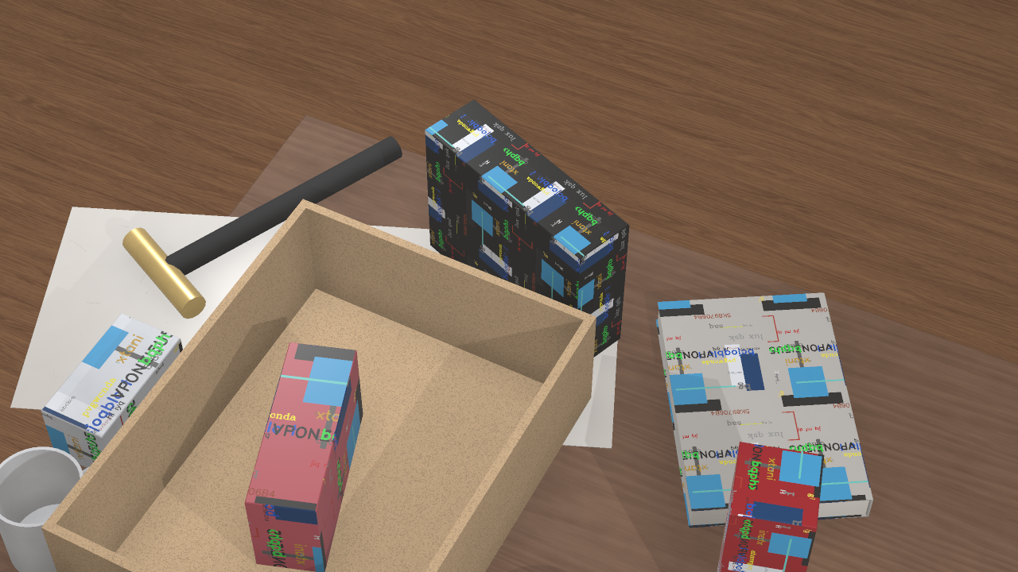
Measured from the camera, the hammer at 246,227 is 6.0 feet away.
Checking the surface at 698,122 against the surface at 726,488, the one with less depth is the surface at 726,488.
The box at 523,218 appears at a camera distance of 5.4 feet.
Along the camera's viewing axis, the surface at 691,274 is 5.9 feet out.
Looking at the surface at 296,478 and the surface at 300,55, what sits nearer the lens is the surface at 296,478.
